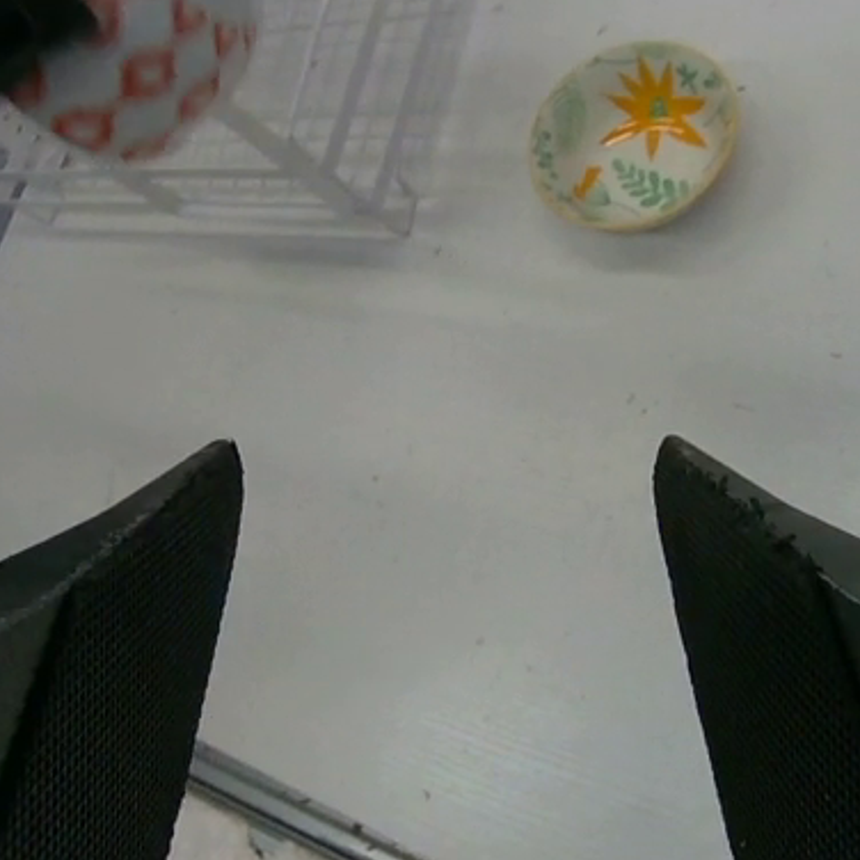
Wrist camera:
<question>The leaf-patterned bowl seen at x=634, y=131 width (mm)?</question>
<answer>About 118 millimetres across.</answer>
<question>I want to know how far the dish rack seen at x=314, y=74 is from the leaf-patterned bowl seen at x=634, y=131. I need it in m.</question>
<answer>Approximately 0.292 metres.</answer>
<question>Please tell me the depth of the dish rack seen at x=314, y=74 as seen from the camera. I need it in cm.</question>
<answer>Roughly 71.9 centimetres from the viewpoint.</answer>
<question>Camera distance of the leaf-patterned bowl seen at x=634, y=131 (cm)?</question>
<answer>The depth is 55.0 centimetres.</answer>
